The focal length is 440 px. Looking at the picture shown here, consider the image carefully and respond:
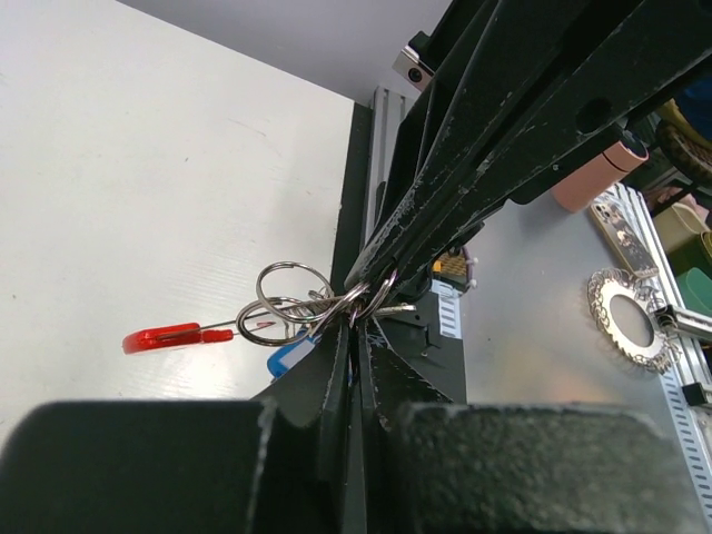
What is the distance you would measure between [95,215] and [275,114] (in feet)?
0.870

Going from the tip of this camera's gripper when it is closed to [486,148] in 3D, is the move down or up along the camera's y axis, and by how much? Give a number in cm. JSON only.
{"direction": "up", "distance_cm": 5.3}

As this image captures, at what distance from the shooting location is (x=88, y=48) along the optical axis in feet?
1.633

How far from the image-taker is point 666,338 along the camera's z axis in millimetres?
666

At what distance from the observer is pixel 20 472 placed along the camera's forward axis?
3.1 cm

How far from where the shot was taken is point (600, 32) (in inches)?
4.27

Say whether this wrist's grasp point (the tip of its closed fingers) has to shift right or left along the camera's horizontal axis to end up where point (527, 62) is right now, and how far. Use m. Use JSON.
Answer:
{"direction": "right", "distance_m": 0.046}

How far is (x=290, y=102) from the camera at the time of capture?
594mm

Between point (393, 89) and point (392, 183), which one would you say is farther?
point (393, 89)

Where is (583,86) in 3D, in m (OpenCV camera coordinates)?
(0.058, -0.048, 0.111)

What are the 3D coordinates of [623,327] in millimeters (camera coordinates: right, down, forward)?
(392, 80, 640)

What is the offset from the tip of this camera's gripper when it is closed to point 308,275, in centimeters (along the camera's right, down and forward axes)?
(-5.1, -1.5, 31.9)

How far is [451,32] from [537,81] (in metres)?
0.058

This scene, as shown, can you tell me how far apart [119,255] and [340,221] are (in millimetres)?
239

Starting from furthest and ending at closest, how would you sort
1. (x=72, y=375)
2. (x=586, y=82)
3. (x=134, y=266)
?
(x=134, y=266) → (x=72, y=375) → (x=586, y=82)

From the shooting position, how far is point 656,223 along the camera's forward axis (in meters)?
2.201

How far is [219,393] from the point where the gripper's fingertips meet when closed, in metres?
0.265

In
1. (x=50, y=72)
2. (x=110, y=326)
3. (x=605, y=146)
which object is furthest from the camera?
(x=50, y=72)

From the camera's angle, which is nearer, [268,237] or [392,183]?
[392,183]

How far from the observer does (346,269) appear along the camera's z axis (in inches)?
19.38

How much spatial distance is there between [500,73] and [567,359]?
0.525 m

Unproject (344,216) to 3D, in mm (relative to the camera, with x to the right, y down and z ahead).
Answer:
(-17, -70, 531)

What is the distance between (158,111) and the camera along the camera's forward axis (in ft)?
1.620

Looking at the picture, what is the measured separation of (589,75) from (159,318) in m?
0.369

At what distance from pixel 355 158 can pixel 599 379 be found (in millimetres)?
433

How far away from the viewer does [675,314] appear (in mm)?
673

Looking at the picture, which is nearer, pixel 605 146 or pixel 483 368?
pixel 605 146
